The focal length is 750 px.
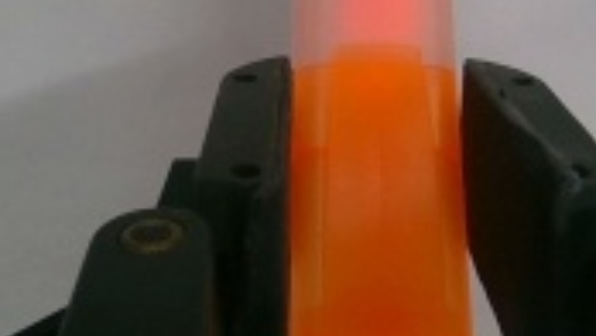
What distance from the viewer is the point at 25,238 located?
138 millimetres

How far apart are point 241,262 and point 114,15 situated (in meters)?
0.09

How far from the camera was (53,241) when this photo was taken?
0.14m

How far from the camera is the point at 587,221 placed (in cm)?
7.6

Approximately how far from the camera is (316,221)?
3.65 inches

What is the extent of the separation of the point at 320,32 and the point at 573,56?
0.10m

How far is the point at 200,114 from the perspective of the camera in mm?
149

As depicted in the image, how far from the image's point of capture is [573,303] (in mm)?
79

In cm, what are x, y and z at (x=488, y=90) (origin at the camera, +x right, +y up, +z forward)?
(2.4, 1.0, 9.3)

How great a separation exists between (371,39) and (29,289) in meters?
0.08

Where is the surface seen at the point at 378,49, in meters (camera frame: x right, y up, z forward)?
(0.011, 0.016, 0.096)

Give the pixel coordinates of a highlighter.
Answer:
[378, 15]

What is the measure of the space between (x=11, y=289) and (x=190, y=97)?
0.157ft

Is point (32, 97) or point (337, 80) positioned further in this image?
point (32, 97)

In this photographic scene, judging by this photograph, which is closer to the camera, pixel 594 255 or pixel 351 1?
pixel 594 255

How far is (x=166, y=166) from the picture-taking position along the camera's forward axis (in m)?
0.15

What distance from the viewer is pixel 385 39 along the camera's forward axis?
0.10m

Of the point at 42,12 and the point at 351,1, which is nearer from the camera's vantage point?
the point at 351,1
